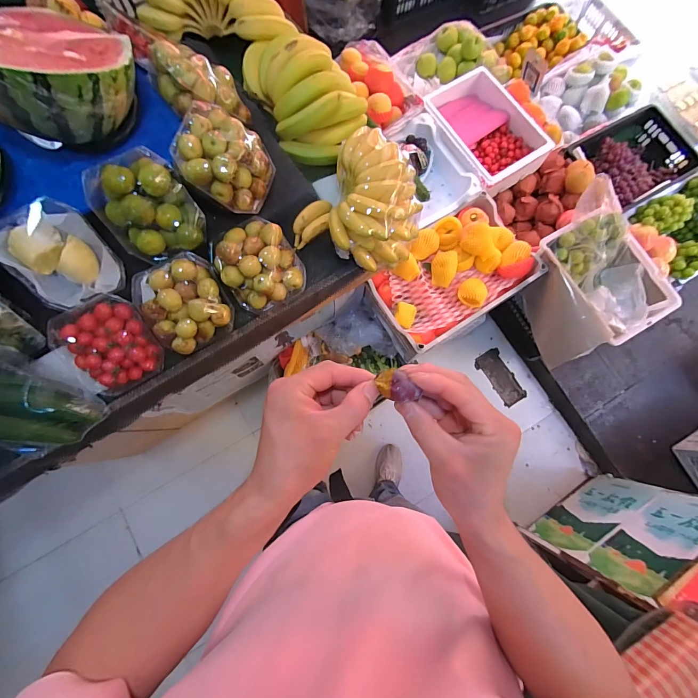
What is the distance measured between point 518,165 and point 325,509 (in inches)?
53.99

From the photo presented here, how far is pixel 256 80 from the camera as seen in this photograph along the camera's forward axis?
2.317ft

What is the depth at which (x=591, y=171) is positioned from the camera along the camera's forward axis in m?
1.26

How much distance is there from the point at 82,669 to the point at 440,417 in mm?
333

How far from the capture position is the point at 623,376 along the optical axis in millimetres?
1535

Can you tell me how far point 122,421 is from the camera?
71.3 cm

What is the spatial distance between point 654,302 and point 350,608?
136.2cm

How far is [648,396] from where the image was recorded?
1525 mm

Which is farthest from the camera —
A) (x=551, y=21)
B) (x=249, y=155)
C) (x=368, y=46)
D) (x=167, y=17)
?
(x=551, y=21)

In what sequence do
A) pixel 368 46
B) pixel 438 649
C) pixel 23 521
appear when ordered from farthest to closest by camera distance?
pixel 23 521 → pixel 368 46 → pixel 438 649

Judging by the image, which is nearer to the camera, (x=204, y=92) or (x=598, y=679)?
(x=598, y=679)

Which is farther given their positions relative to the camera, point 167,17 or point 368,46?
point 368,46

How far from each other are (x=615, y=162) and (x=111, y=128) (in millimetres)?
1867

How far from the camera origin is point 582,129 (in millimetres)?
1545

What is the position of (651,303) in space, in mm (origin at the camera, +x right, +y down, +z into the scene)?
(996, -150, 1107)

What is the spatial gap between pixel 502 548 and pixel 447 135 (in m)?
1.37

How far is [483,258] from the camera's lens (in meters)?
1.12

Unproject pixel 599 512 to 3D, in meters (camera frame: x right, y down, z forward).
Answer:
(0.925, 0.602, 1.241)

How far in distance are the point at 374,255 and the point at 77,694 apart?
65.2 centimetres

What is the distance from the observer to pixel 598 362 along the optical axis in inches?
60.30

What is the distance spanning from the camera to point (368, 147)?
0.60 meters

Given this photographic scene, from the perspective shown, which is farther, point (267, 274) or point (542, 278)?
point (542, 278)

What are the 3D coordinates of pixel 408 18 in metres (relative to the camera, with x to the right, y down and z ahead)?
(0.339, -1.871, 1.904)
